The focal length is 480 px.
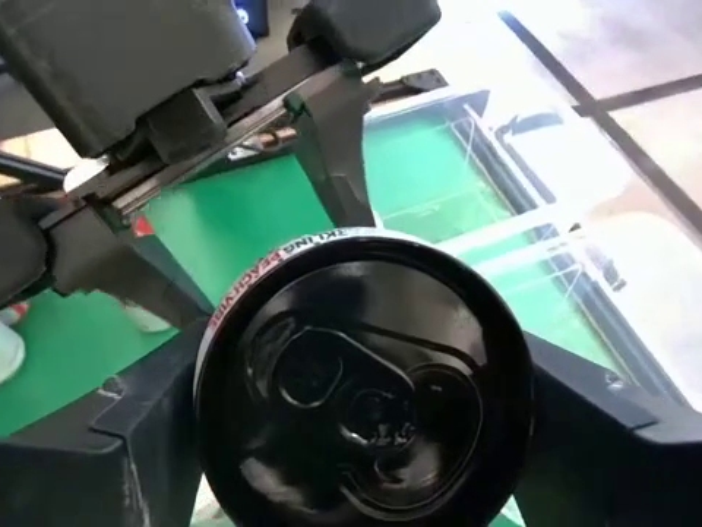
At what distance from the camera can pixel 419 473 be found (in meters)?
0.082

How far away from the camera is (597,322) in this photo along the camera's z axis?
53.9 centimetres

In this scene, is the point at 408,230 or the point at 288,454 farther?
the point at 408,230

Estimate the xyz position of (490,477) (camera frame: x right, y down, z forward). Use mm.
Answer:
(24, 37, 83)

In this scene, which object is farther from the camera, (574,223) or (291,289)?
(574,223)

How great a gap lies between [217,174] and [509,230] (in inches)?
15.85

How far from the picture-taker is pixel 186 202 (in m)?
0.621

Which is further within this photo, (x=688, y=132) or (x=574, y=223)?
(x=688, y=132)

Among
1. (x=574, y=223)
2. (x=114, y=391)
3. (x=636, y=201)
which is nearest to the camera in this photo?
(x=114, y=391)

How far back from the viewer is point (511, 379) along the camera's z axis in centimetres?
8.5

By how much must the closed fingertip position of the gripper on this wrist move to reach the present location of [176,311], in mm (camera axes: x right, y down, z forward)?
(-65, -1, 60)

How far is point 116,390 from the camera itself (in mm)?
68

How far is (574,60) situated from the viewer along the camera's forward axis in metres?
2.176

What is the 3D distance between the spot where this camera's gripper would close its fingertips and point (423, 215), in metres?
0.520

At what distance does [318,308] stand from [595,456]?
1.79 inches

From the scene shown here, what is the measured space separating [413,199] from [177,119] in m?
0.515

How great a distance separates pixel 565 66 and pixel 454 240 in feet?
6.894

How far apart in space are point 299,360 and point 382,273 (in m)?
0.020

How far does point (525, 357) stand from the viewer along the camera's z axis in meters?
0.083

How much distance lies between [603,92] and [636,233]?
193.0 cm

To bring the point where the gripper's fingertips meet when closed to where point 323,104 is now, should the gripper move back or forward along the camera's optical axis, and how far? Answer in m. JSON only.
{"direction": "forward", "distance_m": 0.048}

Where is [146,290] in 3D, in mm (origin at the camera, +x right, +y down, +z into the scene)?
(-72, 9, 161)

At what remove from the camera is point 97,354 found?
1.659 feet

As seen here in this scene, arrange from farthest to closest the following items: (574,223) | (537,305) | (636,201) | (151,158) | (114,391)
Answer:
(636,201) > (537,305) > (574,223) > (151,158) > (114,391)

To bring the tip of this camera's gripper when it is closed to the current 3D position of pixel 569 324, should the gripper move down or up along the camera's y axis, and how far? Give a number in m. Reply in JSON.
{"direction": "down", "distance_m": 0.048}

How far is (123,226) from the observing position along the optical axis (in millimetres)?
160

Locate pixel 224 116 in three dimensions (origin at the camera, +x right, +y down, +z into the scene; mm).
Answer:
(-43, -50, 159)
